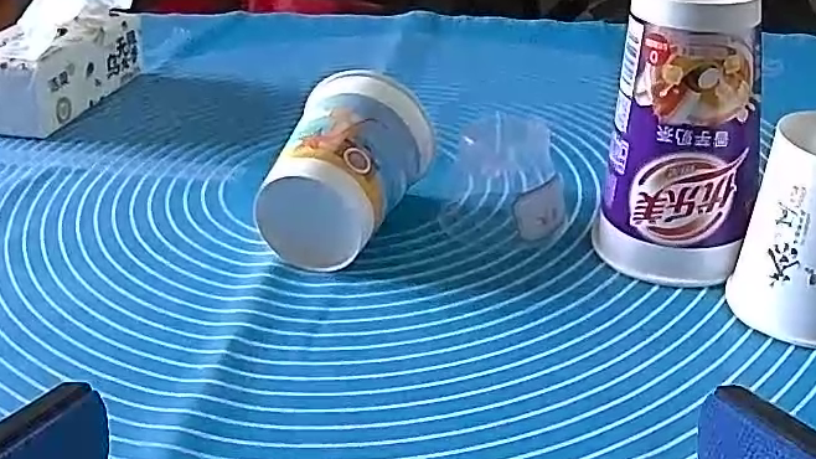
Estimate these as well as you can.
1. If someone slid the tissue box @ (50, 67) over to the white paper cup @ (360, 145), would it travel up or down in the frame? Return JSON.
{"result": "down"}
2. Someone wants to drag the white paper cup to the tissue box @ (50, 67). Do they drag it right or left in the picture? Return JSON.
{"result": "left"}
3. Suppose the fingers open to 97 mm. Is the white paper cup too wide to slip between them? Return JSON.
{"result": false}
